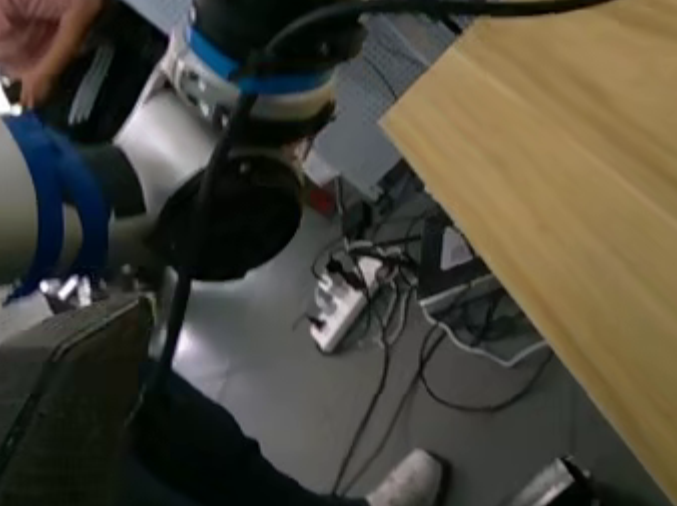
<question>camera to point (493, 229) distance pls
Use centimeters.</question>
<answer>53.1 cm</answer>
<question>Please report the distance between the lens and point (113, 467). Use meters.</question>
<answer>0.091 m</answer>
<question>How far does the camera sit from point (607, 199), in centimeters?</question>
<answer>47.5 cm</answer>
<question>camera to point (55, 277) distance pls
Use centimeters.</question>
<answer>31.2 cm</answer>
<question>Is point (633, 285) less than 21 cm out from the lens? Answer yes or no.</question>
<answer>no</answer>
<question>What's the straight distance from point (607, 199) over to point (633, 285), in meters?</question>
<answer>0.068 m</answer>
